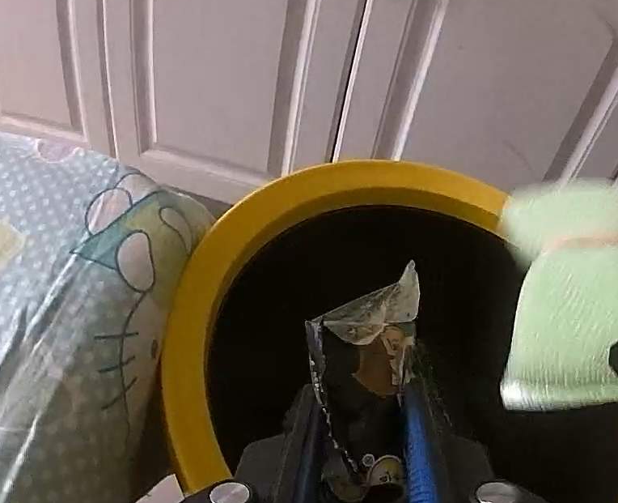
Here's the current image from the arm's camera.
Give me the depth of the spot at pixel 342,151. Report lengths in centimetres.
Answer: The spot at pixel 342,151 sits about 72 cm away.
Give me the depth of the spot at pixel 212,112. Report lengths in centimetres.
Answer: The spot at pixel 212,112 sits about 74 cm away.
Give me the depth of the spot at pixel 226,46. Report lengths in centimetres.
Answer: The spot at pixel 226,46 sits about 66 cm away.
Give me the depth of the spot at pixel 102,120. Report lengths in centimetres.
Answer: The spot at pixel 102,120 sits about 82 cm away.
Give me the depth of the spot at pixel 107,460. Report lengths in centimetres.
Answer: The spot at pixel 107,460 sits about 15 cm away.
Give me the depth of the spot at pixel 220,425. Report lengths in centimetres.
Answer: The spot at pixel 220,425 sits about 19 cm away.
